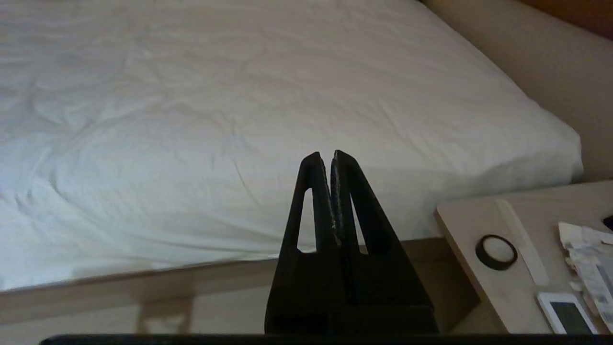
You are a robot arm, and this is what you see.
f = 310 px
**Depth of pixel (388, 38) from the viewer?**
911 mm.

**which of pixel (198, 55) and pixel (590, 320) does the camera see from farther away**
Pixel (198, 55).

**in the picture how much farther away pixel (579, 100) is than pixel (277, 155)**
131 mm.

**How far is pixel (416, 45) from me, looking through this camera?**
878 mm.

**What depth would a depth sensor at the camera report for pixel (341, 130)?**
582 mm.

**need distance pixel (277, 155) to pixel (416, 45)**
601 mm.

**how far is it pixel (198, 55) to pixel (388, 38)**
548 mm.

